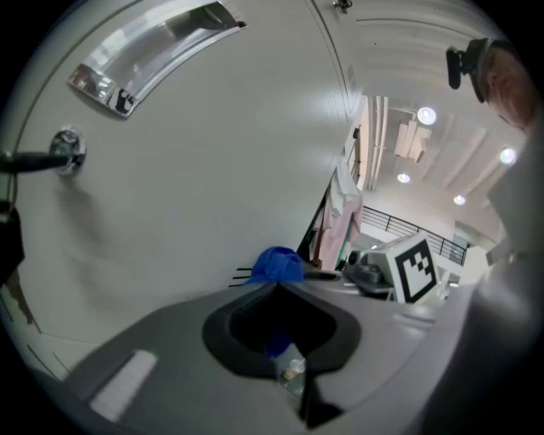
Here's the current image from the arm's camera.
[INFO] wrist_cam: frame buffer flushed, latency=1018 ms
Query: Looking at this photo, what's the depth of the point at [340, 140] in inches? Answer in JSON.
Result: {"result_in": 8.3}
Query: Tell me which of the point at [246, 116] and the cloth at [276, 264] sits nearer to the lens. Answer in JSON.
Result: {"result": "point at [246, 116]"}
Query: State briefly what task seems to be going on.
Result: Possibly opening a white door or cabinet
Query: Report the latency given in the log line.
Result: 1018 ms
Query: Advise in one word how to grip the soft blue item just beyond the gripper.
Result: Gently
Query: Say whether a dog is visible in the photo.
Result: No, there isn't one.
